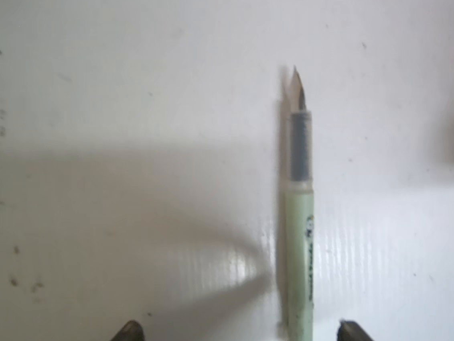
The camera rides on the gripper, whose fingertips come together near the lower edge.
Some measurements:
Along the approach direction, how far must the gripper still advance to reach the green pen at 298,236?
34 millimetres more.
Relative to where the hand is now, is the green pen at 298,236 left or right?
I'd say right.
